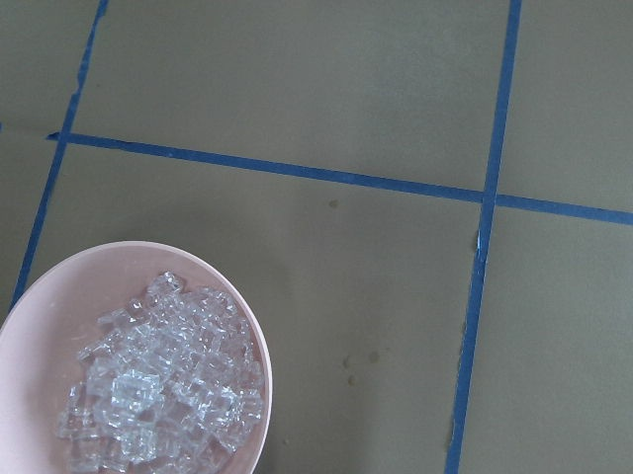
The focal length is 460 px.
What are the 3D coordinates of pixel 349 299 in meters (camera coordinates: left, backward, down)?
(-0.027, -0.390, 0.055)

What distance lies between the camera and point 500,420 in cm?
36.1

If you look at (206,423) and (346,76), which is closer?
(206,423)

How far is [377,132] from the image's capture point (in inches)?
16.24

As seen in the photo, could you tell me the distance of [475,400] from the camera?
36.5 cm

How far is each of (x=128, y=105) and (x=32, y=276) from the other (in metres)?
0.187

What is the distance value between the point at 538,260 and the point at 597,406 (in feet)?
0.396

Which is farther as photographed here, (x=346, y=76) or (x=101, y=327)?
(x=346, y=76)

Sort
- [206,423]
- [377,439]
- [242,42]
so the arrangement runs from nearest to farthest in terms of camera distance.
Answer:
1. [206,423]
2. [377,439]
3. [242,42]

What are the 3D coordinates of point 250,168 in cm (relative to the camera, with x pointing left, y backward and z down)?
(6.2, -42.1, -6.2)

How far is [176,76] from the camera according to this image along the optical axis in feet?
1.463

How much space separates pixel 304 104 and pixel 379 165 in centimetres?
9.2

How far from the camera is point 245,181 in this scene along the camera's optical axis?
0.419m

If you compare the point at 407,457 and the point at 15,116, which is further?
the point at 15,116

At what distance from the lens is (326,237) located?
1.319ft

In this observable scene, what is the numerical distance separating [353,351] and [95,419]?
207 mm

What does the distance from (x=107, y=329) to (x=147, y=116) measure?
0.204m

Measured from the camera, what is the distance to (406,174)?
403mm

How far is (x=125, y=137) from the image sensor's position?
1.447 feet

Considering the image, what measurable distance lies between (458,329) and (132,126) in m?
0.353

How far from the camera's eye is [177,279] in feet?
1.212

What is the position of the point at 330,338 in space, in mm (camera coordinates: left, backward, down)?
(-11, -387, 87)

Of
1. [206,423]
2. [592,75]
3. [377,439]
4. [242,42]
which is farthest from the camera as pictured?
[242,42]
